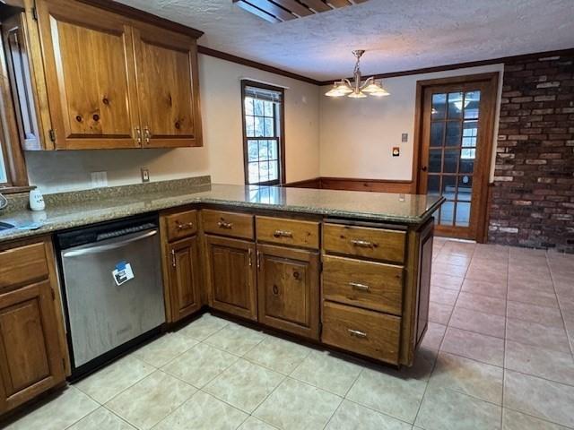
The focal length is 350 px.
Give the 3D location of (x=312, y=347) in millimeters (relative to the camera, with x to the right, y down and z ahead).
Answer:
(167, 864, 2291)

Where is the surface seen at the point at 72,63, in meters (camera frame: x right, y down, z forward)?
(-1.27, -0.90, 2.08)

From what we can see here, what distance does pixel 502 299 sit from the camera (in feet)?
9.57

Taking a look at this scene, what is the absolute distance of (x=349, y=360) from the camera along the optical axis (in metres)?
2.15

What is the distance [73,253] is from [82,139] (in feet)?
2.49

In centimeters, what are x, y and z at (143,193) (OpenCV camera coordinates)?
(-115, -17, 283)

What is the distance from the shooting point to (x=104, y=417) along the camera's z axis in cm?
171

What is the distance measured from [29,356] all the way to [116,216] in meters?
0.80

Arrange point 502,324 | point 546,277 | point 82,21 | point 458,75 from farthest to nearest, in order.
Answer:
point 458,75, point 546,277, point 502,324, point 82,21

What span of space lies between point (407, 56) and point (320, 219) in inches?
110

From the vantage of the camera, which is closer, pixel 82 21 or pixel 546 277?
pixel 82 21

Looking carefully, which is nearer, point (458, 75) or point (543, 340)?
point (543, 340)

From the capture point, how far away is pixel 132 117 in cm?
242

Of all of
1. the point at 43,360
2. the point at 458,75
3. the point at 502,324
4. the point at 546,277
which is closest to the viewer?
the point at 43,360

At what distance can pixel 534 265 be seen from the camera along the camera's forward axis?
369cm

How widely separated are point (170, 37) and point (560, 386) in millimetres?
3331

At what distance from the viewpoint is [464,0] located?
2.33 m

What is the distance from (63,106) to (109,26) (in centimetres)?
62

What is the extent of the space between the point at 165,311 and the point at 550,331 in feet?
8.73

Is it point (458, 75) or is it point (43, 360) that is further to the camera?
point (458, 75)

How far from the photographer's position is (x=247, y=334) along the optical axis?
8.07 feet

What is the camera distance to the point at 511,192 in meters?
4.25

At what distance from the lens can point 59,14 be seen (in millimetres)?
2002
